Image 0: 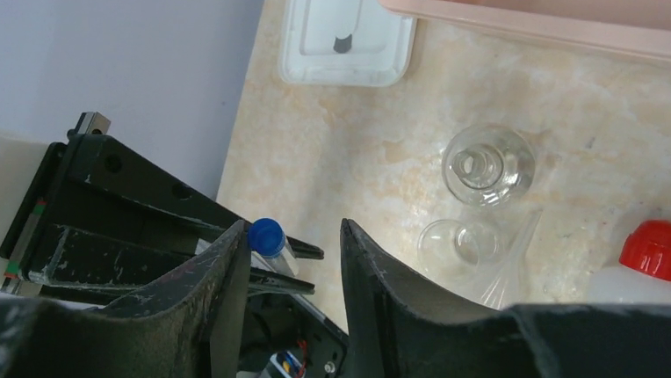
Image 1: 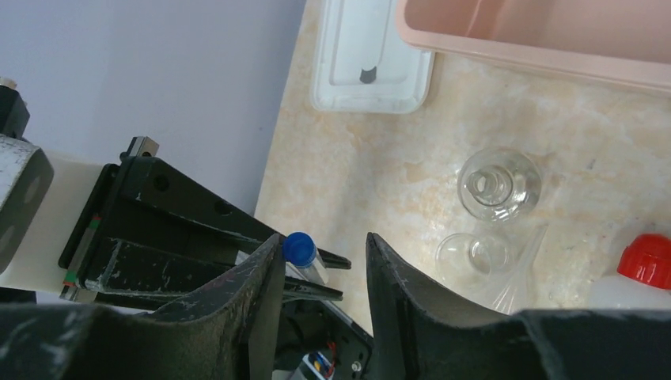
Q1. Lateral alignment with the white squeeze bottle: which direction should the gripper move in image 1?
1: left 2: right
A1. 2

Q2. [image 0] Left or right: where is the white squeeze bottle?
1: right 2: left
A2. 1

